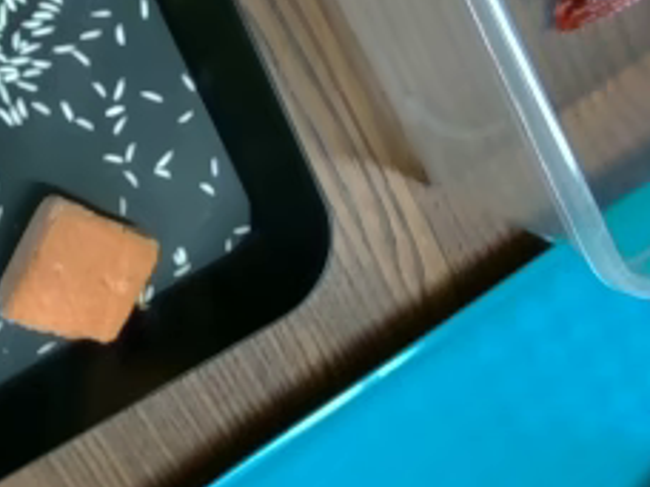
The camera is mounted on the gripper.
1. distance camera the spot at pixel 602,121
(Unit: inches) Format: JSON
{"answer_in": 14.3}
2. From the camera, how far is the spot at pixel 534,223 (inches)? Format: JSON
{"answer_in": 11.1}
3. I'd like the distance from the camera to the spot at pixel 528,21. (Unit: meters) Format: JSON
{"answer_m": 0.339}
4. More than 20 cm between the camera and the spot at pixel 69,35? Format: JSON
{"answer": true}
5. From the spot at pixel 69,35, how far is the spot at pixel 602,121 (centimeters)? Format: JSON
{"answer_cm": 19.7}
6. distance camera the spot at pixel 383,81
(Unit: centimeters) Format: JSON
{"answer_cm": 31.6}
